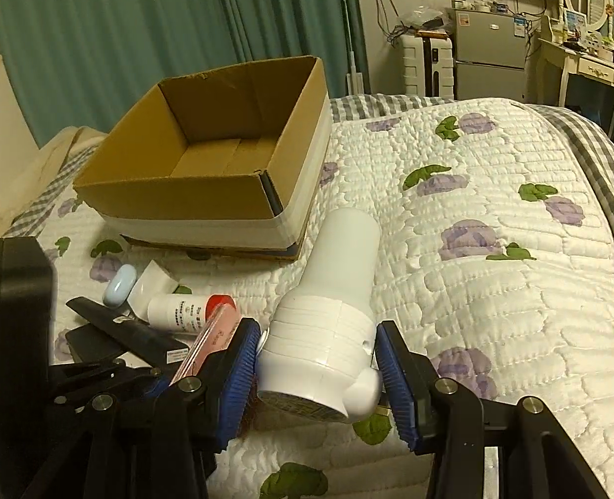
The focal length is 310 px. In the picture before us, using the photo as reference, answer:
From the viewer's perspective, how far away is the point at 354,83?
183.5cm

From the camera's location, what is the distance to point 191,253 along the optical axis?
0.300 m

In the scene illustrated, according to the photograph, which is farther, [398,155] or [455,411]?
[398,155]

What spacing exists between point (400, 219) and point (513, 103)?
26.0cm

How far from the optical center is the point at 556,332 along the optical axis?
11.2 centimetres

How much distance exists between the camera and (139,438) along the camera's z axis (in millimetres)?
61

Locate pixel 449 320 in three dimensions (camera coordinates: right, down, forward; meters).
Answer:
(0.074, 0.037, 0.145)

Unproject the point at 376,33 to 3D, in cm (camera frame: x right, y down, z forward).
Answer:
(42.2, -135.2, 152.7)

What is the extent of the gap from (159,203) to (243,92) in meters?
0.176

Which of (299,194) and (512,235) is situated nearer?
(512,235)

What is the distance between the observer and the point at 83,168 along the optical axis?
0.240 metres

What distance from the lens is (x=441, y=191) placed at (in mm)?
229

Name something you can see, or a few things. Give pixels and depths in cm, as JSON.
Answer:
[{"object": "white plastic fitting", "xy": [329, 311], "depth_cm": 10.4}, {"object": "quilted bed", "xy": [517, 262], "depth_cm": 15.4}]

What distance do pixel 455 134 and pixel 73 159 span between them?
2.658 ft

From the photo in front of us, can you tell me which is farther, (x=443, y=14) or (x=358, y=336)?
(x=443, y=14)

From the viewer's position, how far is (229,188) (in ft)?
0.633

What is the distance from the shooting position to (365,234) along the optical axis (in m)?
0.142

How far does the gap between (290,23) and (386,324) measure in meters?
2.183
